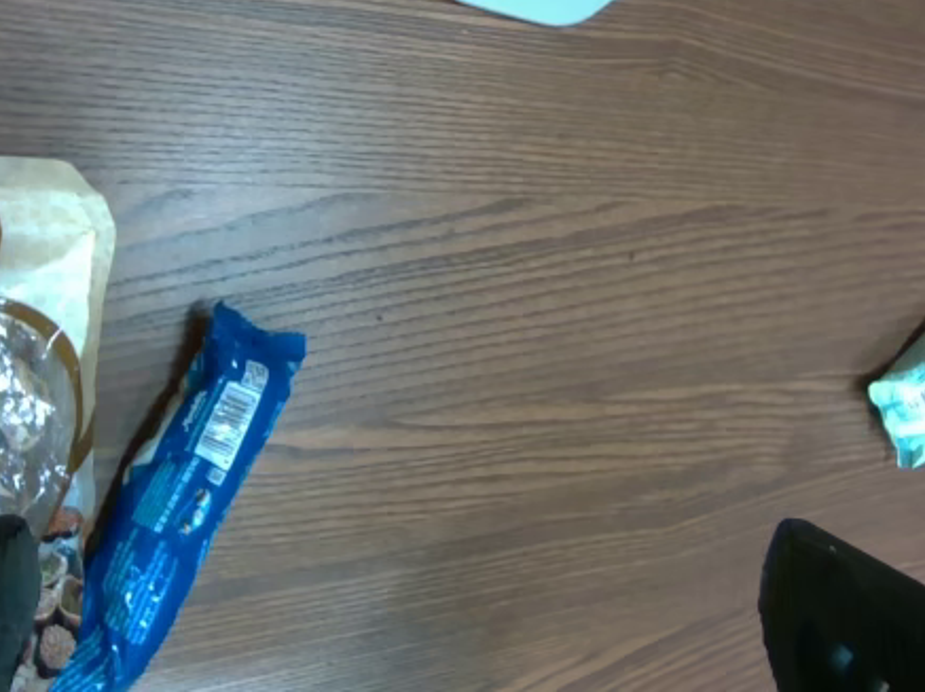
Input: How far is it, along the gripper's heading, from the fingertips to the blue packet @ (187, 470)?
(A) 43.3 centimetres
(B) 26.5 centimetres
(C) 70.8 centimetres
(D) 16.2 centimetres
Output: D
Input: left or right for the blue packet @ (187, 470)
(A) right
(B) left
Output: B
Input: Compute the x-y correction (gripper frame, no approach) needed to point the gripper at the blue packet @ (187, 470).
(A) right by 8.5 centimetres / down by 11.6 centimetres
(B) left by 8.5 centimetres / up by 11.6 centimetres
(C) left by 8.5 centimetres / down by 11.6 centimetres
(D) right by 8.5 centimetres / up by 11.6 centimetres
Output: C
